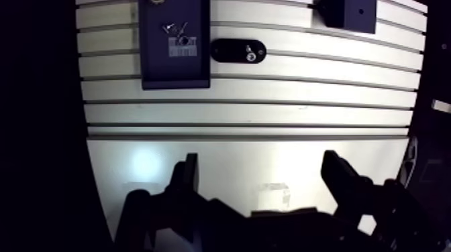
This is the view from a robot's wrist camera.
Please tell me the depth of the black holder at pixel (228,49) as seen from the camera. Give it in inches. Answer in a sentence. Measured from the camera, the black holder at pixel (228,49) is 17.9 inches away.
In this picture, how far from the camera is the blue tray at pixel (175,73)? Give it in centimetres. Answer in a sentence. The z-distance from the camera to the blue tray at pixel (175,73) is 47.1 centimetres.
